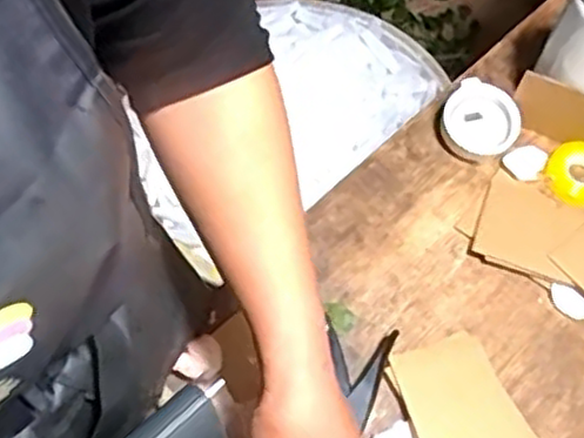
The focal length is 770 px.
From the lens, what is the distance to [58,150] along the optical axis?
0.271 meters

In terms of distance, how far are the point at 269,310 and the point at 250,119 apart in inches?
4.35

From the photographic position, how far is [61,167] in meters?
0.271

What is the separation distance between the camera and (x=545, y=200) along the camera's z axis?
685mm

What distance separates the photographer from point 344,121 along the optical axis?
1.215 m

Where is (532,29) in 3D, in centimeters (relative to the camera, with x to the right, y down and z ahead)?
(24.2, -19.0, 76.6)

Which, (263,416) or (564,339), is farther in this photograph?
(564,339)

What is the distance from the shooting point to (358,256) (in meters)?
0.654

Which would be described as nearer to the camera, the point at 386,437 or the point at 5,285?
the point at 5,285

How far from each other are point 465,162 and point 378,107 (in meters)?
0.540

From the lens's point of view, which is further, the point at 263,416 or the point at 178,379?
the point at 178,379

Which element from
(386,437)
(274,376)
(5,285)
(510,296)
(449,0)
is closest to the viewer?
(5,285)

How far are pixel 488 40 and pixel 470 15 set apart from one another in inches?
3.14

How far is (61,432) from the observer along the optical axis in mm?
444

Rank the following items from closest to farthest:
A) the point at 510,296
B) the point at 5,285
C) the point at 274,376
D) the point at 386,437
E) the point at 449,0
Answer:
the point at 5,285, the point at 274,376, the point at 386,437, the point at 510,296, the point at 449,0

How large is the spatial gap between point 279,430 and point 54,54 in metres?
0.275

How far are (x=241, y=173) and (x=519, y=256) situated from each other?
0.314 metres

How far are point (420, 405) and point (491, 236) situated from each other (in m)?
0.165

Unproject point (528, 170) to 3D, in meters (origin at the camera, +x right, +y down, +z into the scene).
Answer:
(0.216, -0.044, 0.695)

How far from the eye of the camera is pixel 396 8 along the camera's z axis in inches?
72.85

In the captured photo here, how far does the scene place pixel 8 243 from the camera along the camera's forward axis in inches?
10.28

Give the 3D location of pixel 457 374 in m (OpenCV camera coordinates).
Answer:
(0.133, 0.124, 0.609)

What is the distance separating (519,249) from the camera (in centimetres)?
65.2
